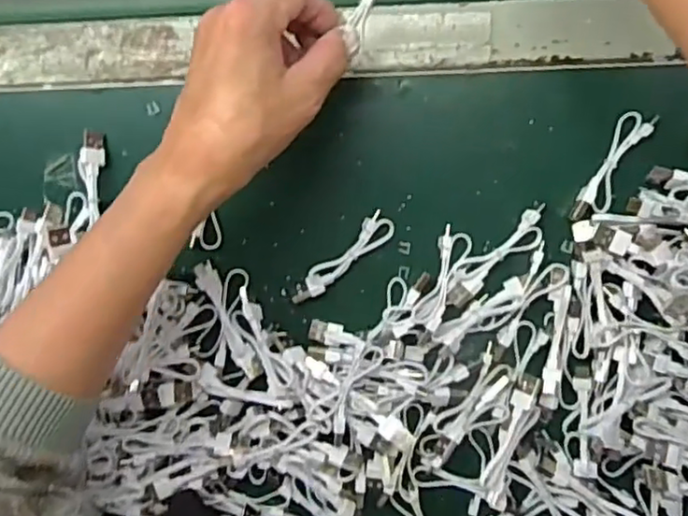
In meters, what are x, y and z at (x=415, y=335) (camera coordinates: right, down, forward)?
(0.046, 0.049, 0.408)

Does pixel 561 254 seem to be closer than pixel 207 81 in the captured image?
No

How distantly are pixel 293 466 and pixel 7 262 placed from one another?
0.742ft

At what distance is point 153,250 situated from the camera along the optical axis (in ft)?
1.01

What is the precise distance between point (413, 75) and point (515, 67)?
0.06 m

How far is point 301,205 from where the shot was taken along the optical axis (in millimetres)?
414

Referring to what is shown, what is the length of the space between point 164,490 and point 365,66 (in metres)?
0.30

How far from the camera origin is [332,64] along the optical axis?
33.4 centimetres

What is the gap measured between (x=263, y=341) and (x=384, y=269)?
9.1 centimetres

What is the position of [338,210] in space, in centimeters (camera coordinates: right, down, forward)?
(-0.3, -3.0, 41.2)

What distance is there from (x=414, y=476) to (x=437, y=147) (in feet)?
0.70

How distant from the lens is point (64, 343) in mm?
300

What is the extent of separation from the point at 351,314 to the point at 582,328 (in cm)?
14.7

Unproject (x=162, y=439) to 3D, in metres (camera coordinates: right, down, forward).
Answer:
(-0.117, 0.117, 0.410)

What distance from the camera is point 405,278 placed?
41.2 cm

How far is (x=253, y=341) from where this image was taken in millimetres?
408

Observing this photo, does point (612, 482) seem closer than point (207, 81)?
No

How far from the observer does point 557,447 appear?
41.3 cm

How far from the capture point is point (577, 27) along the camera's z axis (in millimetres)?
395

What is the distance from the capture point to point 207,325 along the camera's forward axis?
0.42 m
